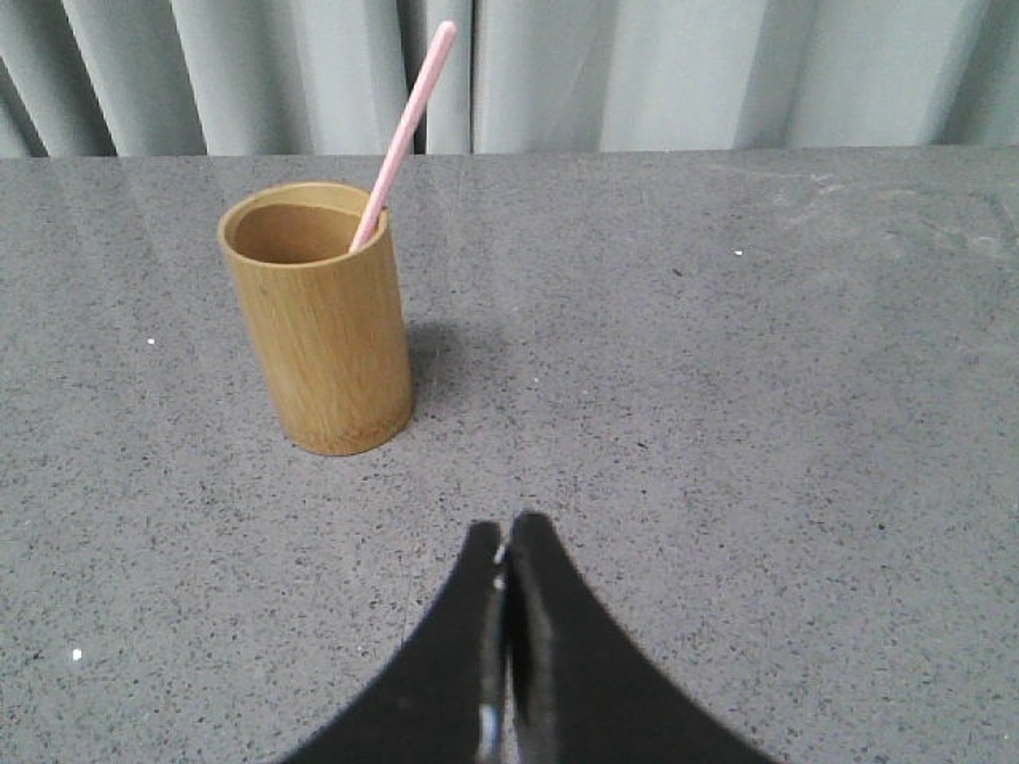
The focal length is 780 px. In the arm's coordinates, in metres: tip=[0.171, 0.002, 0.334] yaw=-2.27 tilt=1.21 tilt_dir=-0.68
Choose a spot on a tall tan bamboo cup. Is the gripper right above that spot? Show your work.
Tall tan bamboo cup: pixel (320, 303)
Where the gripper would land: below the picture
Error right in the picture ≈ -0.097 m
Error up in the picture ≈ 0.227 m
Picture right, in the arm's axes = (cos(yaw), sin(yaw)) = (cos(-2.27), sin(-2.27)) = (-0.644, -0.765)
Picture up, in the arm's axes = (-sin(yaw), cos(yaw)) = (0.765, -0.644)
Move = error right · picture right + error up · picture up = -0.097 · (-0.644, -0.765) + 0.227 · (0.765, -0.644) = (0.236, -0.072) m
Target = tip + move = (0.171, 0.002) + (0.236, -0.072) = (0.407, -0.070) m
Distance to move = √(0.236² + (-0.072)²) = 0.247 m
Lined up (within 0.02 m)? 0.247 ≥ 0.02, so no
